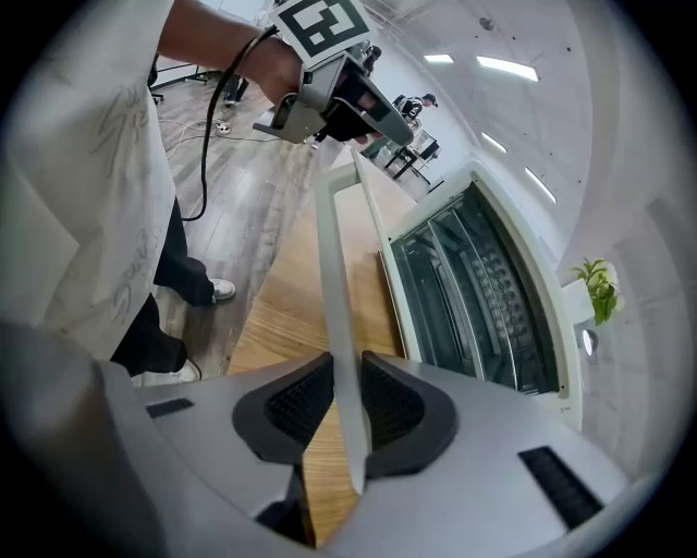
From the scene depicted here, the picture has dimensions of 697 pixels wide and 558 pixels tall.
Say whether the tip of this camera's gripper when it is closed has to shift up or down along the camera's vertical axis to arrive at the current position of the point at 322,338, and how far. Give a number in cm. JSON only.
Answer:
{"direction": "down", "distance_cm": 3.9}

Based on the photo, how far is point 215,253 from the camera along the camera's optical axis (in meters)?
0.822

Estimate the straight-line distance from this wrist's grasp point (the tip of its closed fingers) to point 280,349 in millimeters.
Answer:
124

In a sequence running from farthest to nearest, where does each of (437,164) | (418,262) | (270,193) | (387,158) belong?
(437,164) → (387,158) → (270,193) → (418,262)

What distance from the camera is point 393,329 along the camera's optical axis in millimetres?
319

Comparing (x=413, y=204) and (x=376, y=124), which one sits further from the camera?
(x=413, y=204)

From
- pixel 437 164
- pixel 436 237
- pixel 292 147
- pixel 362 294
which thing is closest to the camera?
pixel 436 237

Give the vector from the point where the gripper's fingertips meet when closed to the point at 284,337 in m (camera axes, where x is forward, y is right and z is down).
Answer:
(0.093, -0.079, 0.028)

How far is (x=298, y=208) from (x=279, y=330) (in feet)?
4.506

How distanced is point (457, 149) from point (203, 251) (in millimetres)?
6612

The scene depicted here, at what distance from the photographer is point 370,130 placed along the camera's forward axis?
163mm

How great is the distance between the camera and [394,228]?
12.59 inches

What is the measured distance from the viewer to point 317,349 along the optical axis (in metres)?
0.218

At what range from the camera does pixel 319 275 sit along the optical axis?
272 millimetres

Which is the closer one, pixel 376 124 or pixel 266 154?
pixel 376 124

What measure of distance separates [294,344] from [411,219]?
28.6cm

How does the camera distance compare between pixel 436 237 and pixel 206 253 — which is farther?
pixel 206 253

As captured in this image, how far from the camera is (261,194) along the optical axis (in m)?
1.182

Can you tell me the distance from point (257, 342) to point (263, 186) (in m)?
1.480

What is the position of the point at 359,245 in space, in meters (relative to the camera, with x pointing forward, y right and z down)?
(0.366, 0.022, -0.067)

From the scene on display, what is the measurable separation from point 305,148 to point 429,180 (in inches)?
181.79

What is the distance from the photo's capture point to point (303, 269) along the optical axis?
0.844ft

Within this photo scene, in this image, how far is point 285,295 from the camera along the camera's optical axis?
0.224 meters

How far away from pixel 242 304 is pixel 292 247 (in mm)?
787

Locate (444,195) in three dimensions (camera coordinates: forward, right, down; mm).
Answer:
(234, 156, -131)

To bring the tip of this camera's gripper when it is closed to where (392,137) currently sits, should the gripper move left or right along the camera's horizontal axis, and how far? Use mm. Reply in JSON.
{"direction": "right", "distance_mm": 55}

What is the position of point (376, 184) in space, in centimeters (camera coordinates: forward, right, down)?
(60.5, 10.3, -36.2)
